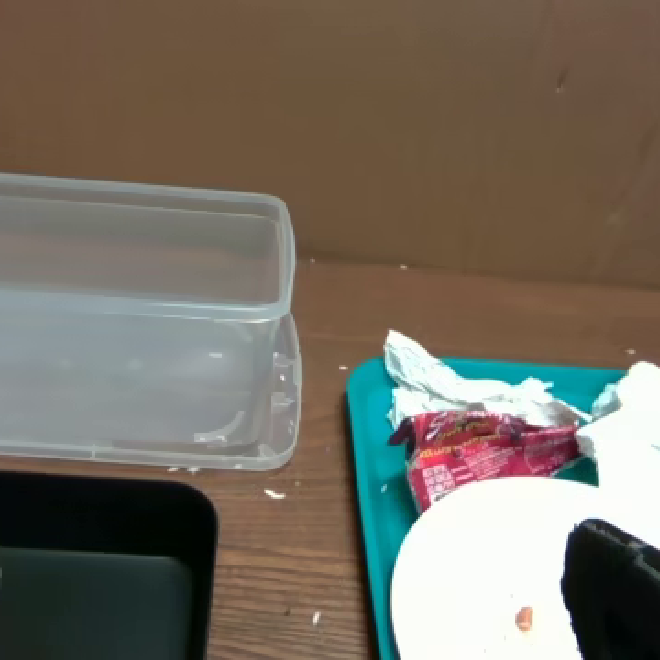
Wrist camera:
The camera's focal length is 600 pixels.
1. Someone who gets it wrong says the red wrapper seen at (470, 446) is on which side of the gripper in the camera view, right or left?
Left
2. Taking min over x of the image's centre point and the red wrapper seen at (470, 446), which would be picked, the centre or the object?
The centre
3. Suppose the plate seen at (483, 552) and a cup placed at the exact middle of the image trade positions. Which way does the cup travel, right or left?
Right
